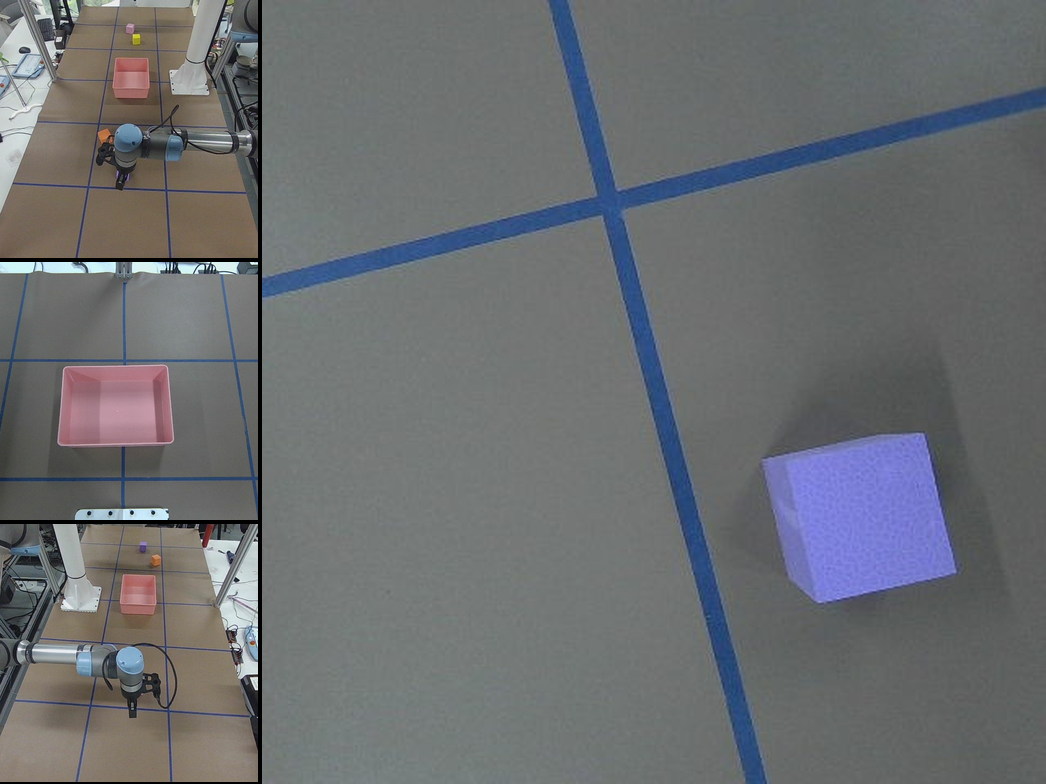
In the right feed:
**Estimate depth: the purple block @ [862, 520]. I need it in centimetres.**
31.9 centimetres

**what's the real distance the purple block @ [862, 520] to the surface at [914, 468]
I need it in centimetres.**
3.1 centimetres

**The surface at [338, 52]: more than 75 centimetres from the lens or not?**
no

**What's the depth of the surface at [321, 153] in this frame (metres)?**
0.387 metres

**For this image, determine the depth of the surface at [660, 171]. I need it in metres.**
0.392 metres

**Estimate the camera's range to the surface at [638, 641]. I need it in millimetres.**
379 millimetres

